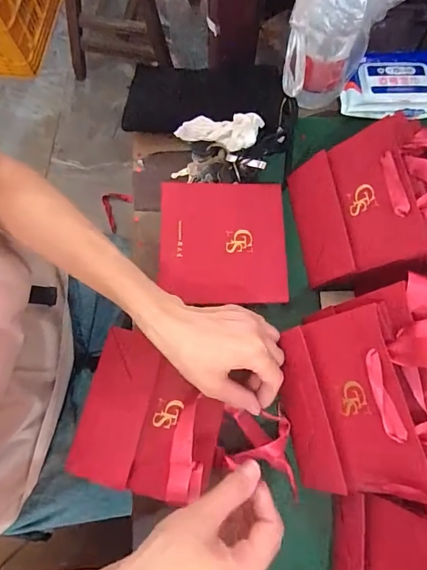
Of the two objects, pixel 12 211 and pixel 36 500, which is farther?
pixel 36 500

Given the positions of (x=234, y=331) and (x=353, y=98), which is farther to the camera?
(x=353, y=98)

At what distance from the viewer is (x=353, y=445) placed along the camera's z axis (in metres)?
0.339

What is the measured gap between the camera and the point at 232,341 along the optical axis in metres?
0.345

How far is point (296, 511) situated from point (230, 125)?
1.668ft

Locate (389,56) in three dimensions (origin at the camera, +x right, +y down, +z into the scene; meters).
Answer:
(0.235, -0.306, 0.484)

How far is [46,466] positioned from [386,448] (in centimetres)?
35.9

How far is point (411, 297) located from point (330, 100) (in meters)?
0.287

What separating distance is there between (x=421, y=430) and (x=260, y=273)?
20.5cm

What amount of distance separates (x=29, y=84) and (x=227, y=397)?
1.077 meters

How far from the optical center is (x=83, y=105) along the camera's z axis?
3.301 feet

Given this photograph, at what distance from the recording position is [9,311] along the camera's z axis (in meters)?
0.357

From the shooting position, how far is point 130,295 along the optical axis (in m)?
0.354

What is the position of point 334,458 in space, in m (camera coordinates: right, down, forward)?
(0.104, 0.144, 0.349)

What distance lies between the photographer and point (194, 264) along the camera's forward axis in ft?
1.413

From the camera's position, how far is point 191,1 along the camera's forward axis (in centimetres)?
111.1

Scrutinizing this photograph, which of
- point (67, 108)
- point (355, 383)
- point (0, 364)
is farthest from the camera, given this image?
point (67, 108)

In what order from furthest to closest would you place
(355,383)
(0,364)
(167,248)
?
(167,248)
(0,364)
(355,383)

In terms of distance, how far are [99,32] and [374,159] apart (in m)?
0.872

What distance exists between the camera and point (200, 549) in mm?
299

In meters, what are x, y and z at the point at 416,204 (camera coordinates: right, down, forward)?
(0.185, -0.075, 0.345)

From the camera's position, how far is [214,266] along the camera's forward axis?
17.01 inches

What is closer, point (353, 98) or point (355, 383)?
point (355, 383)
